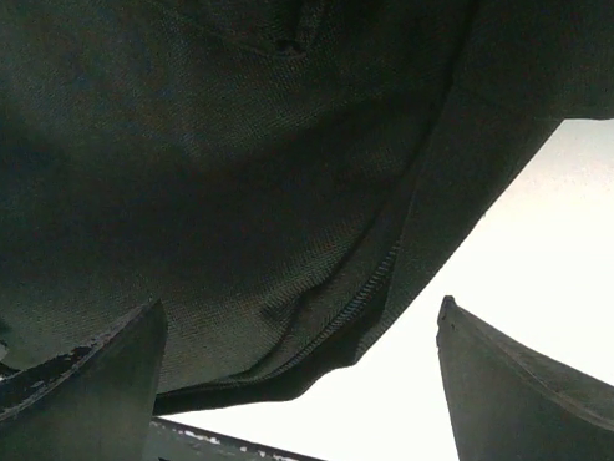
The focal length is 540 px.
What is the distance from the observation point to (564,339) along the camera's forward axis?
0.21 meters

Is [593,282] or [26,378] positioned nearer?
[26,378]

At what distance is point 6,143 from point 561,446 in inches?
8.93

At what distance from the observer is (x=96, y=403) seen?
3.84 inches

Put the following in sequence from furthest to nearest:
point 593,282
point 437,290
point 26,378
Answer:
point 437,290 > point 593,282 > point 26,378

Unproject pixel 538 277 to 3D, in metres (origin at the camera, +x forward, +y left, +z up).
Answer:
(0.204, -0.088, -0.018)

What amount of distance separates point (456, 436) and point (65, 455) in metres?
0.09

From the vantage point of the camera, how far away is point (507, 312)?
217mm

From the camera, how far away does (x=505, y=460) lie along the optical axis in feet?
0.32

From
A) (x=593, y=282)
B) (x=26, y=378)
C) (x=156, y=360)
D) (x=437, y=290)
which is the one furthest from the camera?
(x=437, y=290)

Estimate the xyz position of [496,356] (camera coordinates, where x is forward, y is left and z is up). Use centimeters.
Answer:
(10.3, -3.7, -2.5)

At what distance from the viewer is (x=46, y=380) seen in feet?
0.29

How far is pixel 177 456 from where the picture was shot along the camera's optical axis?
0.44m

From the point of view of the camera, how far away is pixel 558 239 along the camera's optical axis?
194mm

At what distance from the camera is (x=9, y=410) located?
0.246 feet

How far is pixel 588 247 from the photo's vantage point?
0.19m

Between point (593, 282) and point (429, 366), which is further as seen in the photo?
point (429, 366)

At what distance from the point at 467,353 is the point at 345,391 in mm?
182

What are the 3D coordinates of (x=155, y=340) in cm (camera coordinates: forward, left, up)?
(13.7, 3.9, -2.8)

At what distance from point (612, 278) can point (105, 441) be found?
172 mm

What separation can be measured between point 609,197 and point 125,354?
0.521 ft

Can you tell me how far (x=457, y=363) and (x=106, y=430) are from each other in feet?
0.26
